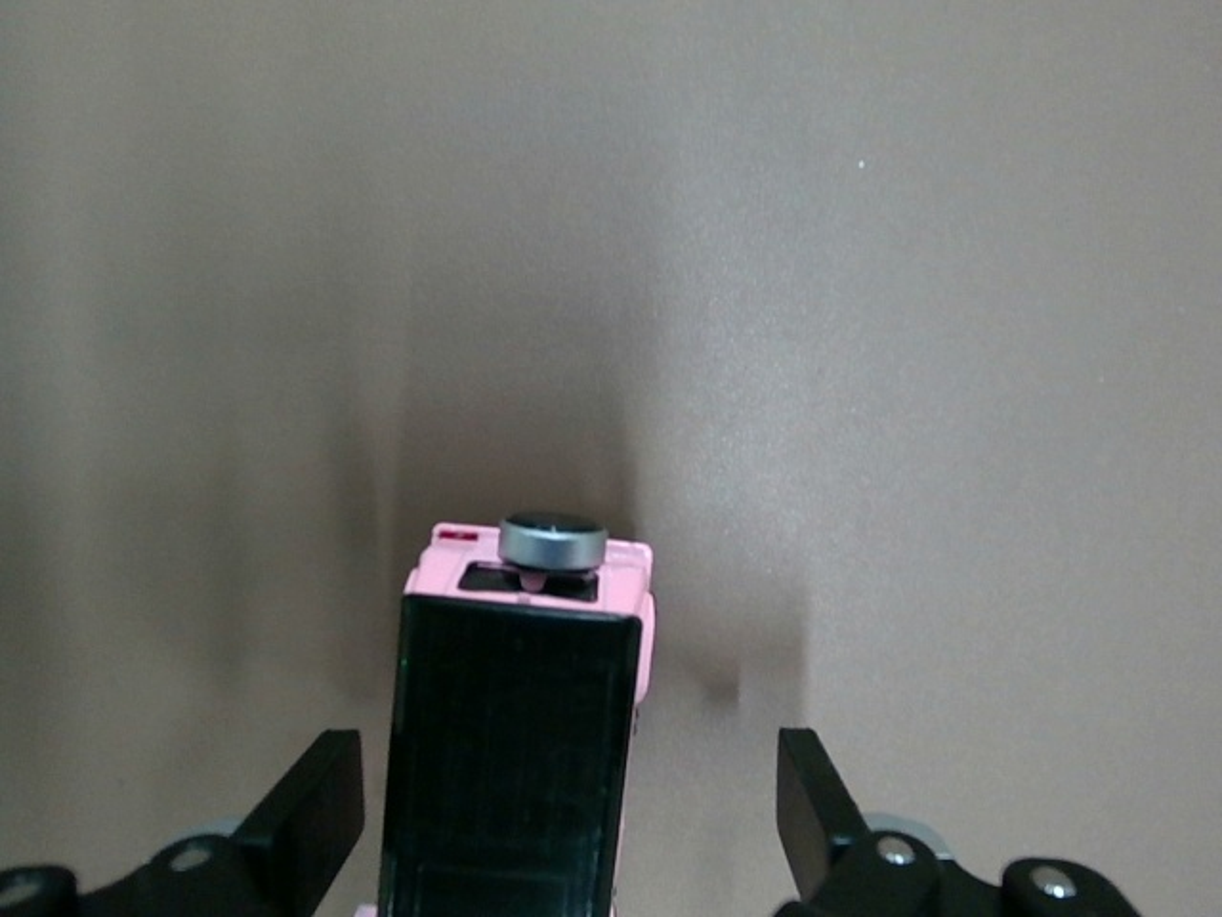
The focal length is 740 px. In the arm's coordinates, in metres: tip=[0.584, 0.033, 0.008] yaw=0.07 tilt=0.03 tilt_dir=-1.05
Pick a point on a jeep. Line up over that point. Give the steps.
Jeep: pixel (514, 736)
Where the gripper would land: (570, 746)
Error right in the image ≈ -0.008 m
Error up in the image ≈ 0.022 m
Image right, in the arm's axes = (cos(yaw), sin(yaw)) = (cos(0.07), sin(0.07)) = (0.998, 0.070)
Image up, in the arm's axes = (-sin(yaw), cos(yaw)) = (-0.070, 0.998)
Move = error right * image right + error up * image up = -0.008 * (0.998, 0.070) + 0.022 * (-0.070, 0.998) = (-0.010, 0.021) m
New position = tip + move = (0.584, 0.033) + (-0.010, 0.021) = (0.574, 0.054) m
Distance to move = sqrt((-0.010)^2 + 0.021^2) = 0.023 m
Lined up before moving (within 0.02 m)? 0.023 >= 0.02, so no
